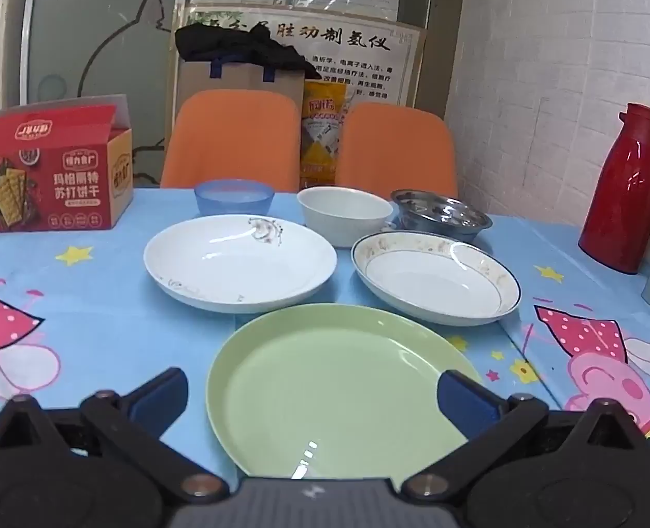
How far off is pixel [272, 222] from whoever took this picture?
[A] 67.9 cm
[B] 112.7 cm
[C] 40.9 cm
C
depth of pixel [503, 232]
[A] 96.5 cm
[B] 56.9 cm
B
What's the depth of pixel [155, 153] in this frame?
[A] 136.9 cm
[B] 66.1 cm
A
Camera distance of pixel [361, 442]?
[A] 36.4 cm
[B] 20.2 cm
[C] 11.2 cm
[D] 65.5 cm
B
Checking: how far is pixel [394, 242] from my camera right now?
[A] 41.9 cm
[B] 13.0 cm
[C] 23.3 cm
A
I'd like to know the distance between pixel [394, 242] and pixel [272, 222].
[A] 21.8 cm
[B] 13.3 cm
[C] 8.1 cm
B
